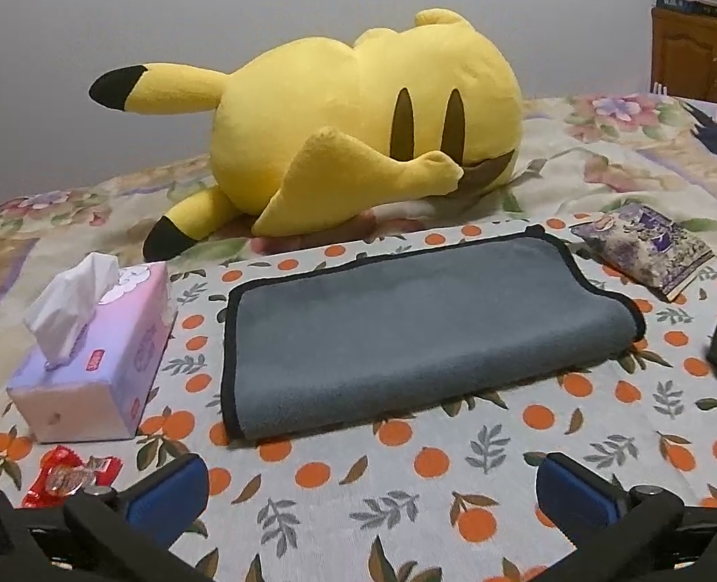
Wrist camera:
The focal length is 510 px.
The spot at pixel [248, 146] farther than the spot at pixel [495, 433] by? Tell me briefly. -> Approximately 24.5 cm.
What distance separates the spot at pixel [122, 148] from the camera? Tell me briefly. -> Approximately 155.2 cm.
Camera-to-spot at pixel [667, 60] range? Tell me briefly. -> That's 150.6 cm.
